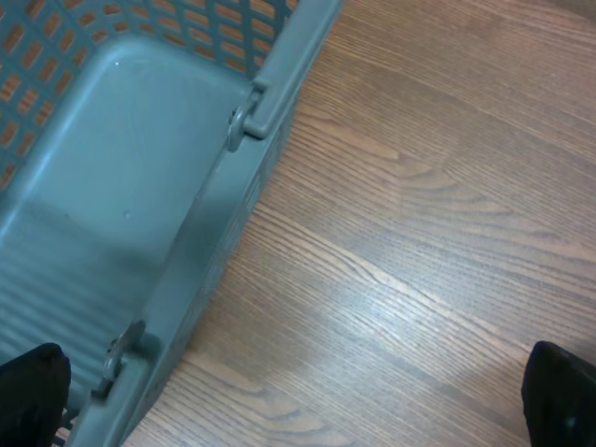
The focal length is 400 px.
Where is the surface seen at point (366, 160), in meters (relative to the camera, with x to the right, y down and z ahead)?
(0.074, -0.068, 0.442)

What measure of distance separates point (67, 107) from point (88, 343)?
0.252 metres

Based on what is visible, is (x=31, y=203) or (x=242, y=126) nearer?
(x=242, y=126)

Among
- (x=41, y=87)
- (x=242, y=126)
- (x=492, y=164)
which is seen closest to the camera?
(x=242, y=126)

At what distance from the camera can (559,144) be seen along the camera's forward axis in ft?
1.471

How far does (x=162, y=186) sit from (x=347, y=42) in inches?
10.50

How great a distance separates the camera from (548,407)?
89 mm

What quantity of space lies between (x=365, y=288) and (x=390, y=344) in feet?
0.197

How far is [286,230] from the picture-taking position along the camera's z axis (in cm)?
42.6

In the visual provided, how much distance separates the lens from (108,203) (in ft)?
1.373

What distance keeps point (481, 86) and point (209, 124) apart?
30.7 centimetres

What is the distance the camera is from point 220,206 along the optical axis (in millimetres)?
152

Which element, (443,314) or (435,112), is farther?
(435,112)

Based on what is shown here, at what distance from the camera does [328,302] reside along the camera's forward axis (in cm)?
41.4

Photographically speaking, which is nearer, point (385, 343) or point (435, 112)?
point (385, 343)

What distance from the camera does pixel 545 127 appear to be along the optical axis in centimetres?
45.2

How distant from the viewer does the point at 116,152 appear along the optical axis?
429mm

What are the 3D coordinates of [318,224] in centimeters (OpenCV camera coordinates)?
(2.1, 0.1, 42.8)

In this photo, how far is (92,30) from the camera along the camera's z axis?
417mm

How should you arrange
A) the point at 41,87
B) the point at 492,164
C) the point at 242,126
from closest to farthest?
1. the point at 242,126
2. the point at 41,87
3. the point at 492,164

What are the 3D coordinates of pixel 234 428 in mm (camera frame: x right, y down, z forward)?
(-63, 201, 391)

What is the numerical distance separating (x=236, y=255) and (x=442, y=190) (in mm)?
230

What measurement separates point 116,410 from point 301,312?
0.938 ft
